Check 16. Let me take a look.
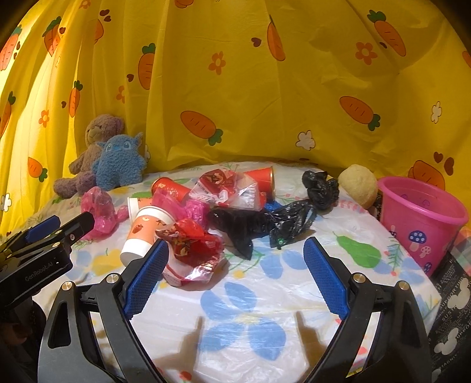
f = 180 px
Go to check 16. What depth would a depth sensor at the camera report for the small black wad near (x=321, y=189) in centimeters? Depth: 31.9 cm.
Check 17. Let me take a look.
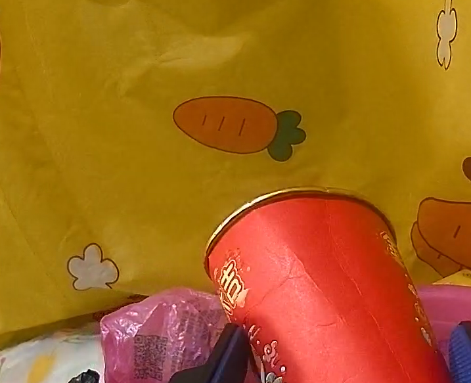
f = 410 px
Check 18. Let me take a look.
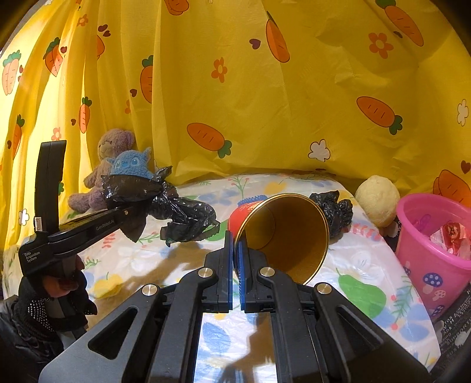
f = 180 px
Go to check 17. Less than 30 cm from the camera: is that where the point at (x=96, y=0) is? nope
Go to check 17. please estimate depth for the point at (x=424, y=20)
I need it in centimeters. Maybe 34.0 cm.
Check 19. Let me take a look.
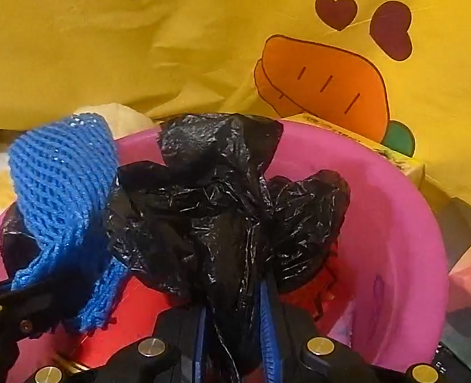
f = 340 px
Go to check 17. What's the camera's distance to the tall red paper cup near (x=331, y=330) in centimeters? 9.8 cm or so.
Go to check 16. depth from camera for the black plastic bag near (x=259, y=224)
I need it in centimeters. It's 27.2 cm away.
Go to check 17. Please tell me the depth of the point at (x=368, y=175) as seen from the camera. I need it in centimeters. About 50.9 cm.
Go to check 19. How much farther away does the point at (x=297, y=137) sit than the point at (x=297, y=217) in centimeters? The point at (x=297, y=137) is farther by 10.3 cm.
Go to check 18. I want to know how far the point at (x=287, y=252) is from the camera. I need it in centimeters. 14.9 cm or so.
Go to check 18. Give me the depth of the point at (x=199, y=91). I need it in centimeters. 51.9 cm or so.
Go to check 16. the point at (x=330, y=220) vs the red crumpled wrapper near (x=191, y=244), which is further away The more distant is the point at (x=330, y=220).
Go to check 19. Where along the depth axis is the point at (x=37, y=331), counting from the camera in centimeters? The point at (x=37, y=331) sits about 10.5 cm away.
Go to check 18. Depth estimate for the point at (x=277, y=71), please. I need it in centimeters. The point at (x=277, y=71) sits about 35.1 cm away.
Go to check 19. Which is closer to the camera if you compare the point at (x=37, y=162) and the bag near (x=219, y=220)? The bag near (x=219, y=220), I think.
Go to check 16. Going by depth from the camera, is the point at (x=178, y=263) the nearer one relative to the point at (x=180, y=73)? yep
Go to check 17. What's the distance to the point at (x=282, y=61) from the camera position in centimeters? Around 50.0 cm.
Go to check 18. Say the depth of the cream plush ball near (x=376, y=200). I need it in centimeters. Roughly 35.0 cm from the viewpoint.
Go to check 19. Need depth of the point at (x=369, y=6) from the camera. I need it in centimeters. Close to 23.2 cm.
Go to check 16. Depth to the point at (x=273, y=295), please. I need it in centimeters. Approximately 17.7 cm.
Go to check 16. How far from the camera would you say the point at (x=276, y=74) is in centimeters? It's roughly 40.2 cm from the lens.
